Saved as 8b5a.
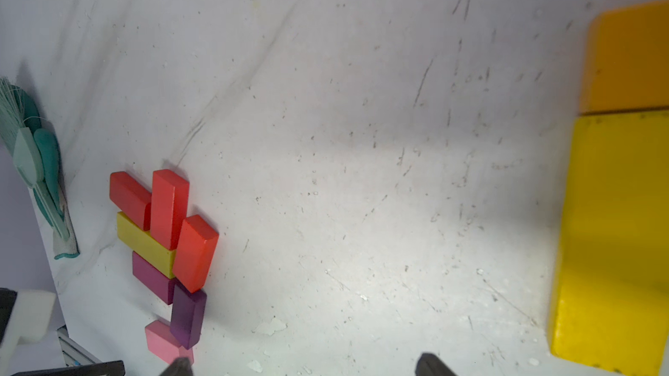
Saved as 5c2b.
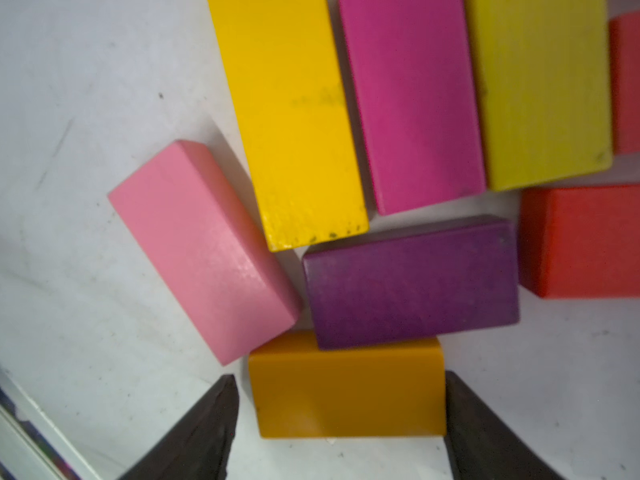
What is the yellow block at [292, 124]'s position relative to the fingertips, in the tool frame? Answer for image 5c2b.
left by 1.2 cm / up by 8.0 cm / forward by 1.4 cm

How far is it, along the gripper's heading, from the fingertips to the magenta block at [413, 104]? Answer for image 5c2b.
1.2 cm

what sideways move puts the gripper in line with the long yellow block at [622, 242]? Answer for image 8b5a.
right by 11.2 cm

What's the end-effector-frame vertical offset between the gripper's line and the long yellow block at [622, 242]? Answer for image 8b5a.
up by 3.3 cm

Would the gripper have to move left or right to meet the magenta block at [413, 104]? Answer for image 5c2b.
right

